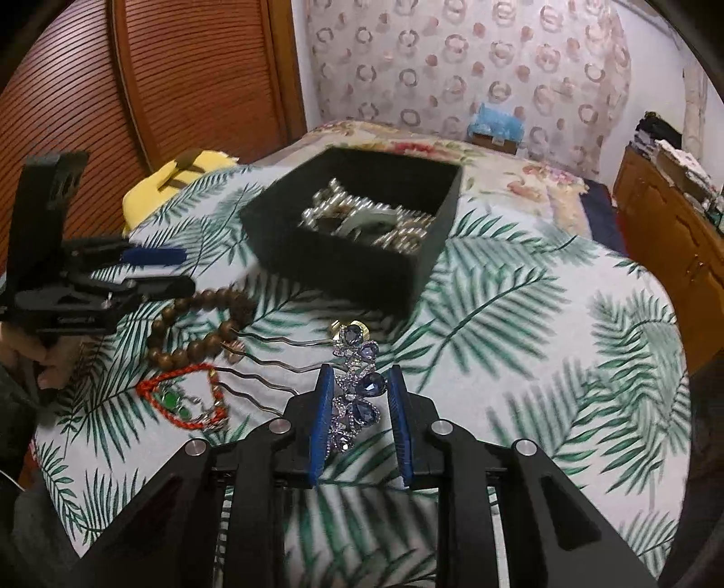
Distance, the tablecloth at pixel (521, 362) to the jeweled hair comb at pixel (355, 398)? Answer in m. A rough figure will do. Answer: 0.11 m
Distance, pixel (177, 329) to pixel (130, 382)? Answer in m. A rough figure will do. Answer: 0.06 m
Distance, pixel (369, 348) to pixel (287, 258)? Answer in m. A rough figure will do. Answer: 0.09 m
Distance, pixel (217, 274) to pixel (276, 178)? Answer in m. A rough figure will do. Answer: 0.17 m
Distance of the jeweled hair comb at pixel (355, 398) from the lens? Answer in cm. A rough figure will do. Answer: 12 cm
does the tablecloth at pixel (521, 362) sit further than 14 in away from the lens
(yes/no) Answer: no
